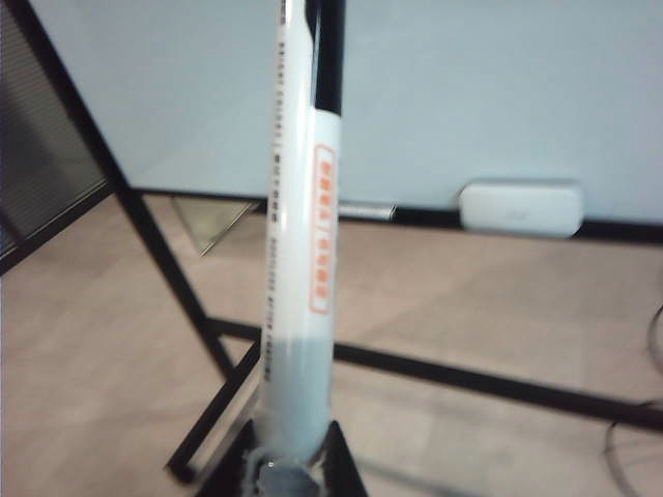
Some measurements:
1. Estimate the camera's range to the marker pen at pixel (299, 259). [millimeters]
Roughly 87 millimeters.
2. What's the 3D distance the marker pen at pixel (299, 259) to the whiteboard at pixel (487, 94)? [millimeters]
Roughly 481 millimeters.
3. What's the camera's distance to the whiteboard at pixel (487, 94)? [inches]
Roughly 19.9 inches.
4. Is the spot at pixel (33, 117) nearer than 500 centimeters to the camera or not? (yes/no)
Yes.
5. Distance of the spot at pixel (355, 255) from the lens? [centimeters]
Roughly 174.8 centimeters.
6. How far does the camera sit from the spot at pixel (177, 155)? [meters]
Roughly 0.789 meters.
